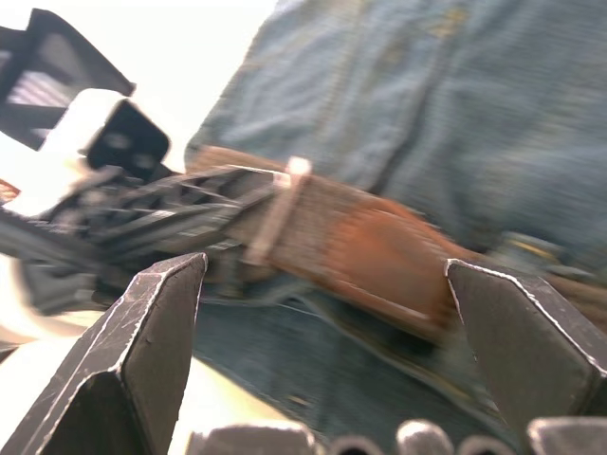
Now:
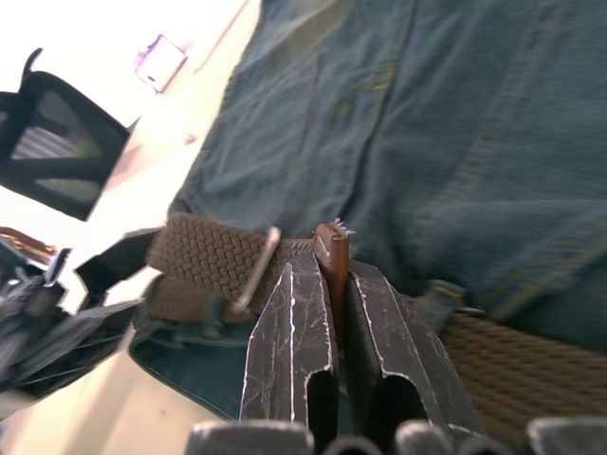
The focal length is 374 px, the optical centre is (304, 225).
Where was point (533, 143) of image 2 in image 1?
out of view
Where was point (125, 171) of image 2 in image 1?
hidden
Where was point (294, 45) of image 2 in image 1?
out of view
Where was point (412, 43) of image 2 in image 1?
out of view
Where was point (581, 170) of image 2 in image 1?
out of view
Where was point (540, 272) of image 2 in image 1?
out of view
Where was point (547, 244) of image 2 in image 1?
out of view
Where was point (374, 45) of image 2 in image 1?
out of view
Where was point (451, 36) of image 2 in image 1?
out of view
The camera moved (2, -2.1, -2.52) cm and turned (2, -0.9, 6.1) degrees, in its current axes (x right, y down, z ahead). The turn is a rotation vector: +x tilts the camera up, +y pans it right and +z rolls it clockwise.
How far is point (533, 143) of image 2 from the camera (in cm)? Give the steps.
Match in image 1: out of view, so can't triangulate
Depth by eye ≈ 14.7 cm
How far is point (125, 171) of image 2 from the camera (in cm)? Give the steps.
Match in image 1: hidden, so can't triangulate
Depth by eye ≈ 70.8 cm
